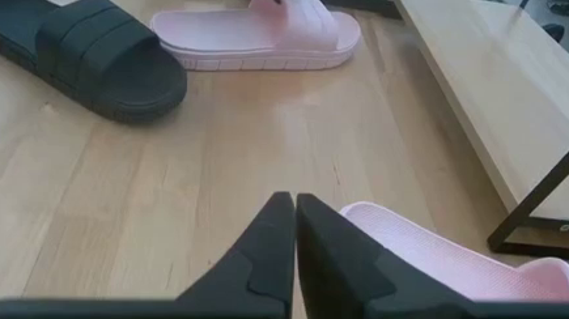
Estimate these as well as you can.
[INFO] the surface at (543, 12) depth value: 3.30 m
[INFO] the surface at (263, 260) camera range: 0.07 m
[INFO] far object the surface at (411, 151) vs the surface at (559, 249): the surface at (411, 151)
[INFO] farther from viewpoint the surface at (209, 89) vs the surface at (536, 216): the surface at (209, 89)
